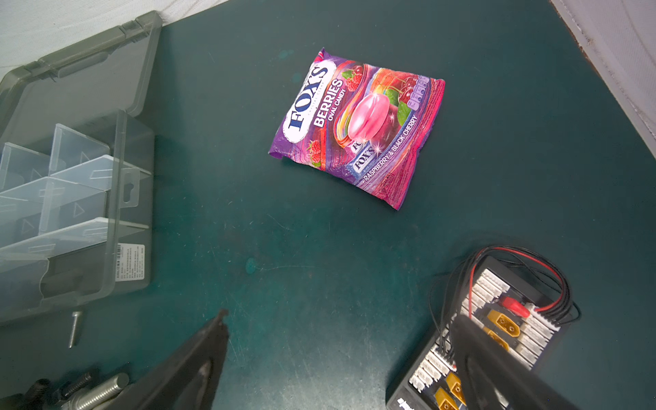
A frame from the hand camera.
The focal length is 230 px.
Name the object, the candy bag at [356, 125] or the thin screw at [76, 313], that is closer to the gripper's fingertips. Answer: the candy bag
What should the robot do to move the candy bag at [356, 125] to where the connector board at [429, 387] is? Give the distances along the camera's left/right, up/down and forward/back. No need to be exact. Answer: 5 centimeters right; 20 centimeters down; 5 centimeters back
